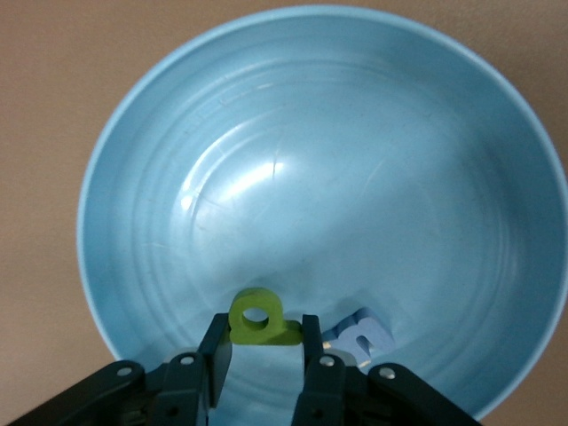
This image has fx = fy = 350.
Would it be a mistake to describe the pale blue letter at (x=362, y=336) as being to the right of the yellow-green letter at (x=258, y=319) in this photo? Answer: no
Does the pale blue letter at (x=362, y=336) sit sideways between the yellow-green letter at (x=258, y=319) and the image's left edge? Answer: no
